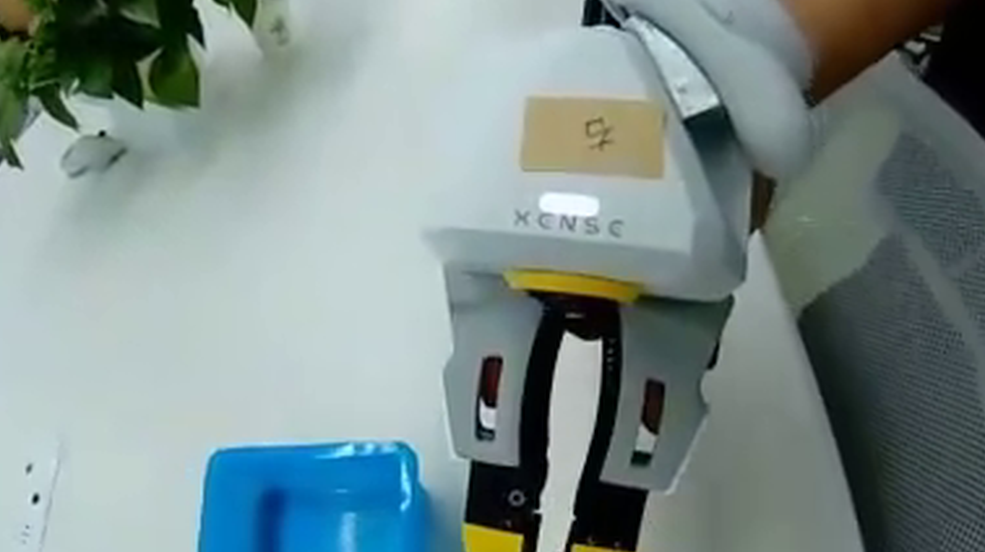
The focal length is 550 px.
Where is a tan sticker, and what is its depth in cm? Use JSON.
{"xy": [571, 131], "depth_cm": 9.5}
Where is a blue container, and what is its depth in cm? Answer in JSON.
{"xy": [300, 522], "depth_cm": 28.7}
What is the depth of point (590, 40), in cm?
10.0
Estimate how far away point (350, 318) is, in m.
0.37
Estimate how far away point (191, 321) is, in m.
0.38
